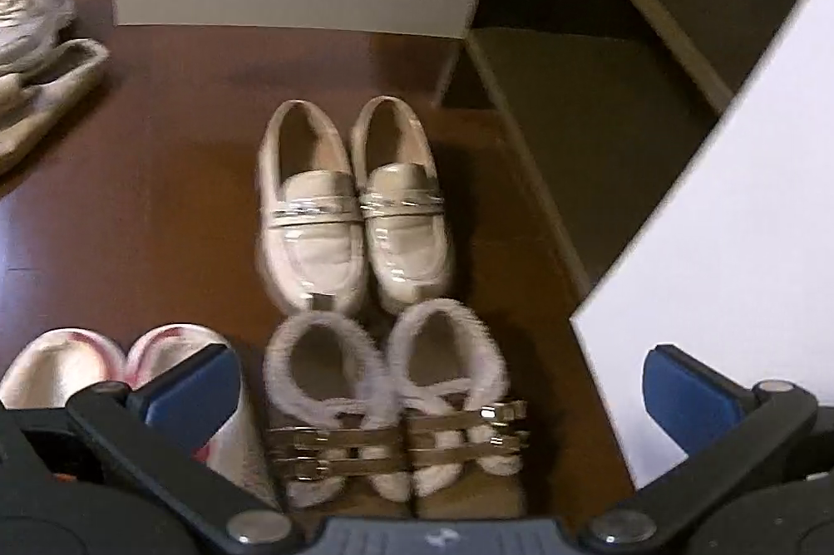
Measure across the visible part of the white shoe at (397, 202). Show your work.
Real size ≈ 8.0 cm
Endpoints: (362, 209), (440, 195)
Size in pixels = √((440 - 362)² + (209 - 195)²) = 79 px
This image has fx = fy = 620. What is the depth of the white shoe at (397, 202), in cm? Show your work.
Depth = focal length · real size / size in pixels = 620 · 8.0 / 79 = 62.8 cm
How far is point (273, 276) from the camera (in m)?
0.553
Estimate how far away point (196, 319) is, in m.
0.525
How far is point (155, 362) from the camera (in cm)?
44.0
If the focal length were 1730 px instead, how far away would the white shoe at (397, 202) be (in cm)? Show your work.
Depth = focal length · real size / size in pixels = 1730 · 8.0 / 79 = 175.2 cm
